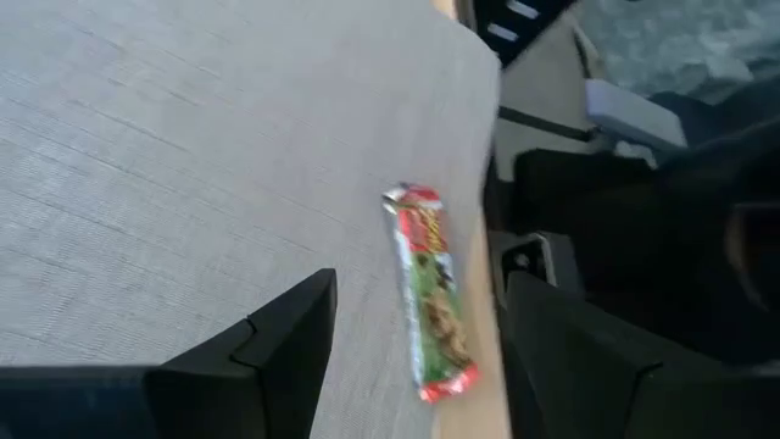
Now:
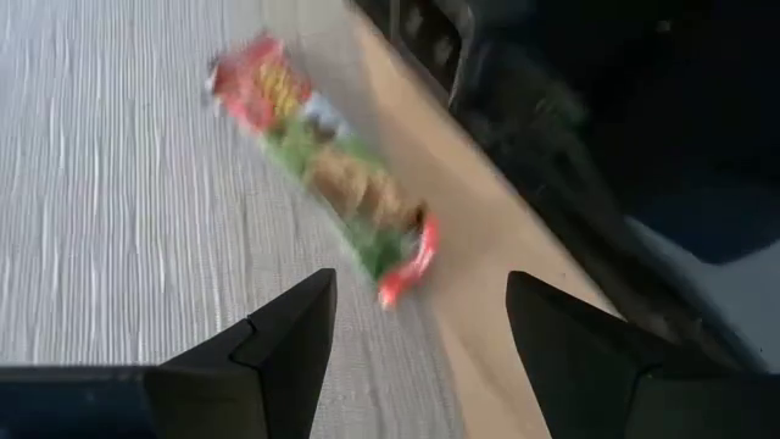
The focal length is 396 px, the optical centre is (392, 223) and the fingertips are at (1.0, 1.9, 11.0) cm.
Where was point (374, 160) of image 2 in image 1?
[458, 317]
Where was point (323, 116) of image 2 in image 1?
[446, 270]
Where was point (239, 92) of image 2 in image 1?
[410, 212]
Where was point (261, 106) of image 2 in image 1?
[418, 233]
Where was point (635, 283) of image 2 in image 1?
out of view
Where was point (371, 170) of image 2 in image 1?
[457, 323]
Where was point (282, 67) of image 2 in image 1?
[437, 220]
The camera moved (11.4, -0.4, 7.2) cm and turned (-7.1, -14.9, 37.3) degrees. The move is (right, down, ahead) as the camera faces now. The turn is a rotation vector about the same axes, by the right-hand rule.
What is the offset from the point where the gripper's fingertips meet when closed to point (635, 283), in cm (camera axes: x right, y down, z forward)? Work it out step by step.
Same point in image 1: out of view, so can't triangulate
Depth by eye ≈ 14.6 cm
Right of the camera = (x - centre x) · depth / focal length = (635 - 392) · 14.6 / 396 = 9.0 cm
Down from the camera = (y - centre y) · depth / focal length = (283 - 223) · 14.6 / 396 = 2.2 cm
From the fingertips = (right, down, depth) - fingertips = (9.0, 2.2, 14.6) - (1.0, 1.9, 11.0) = (8.0, 0.3, 3.6) cm
If I closed now, would that point be between the fingertips? no
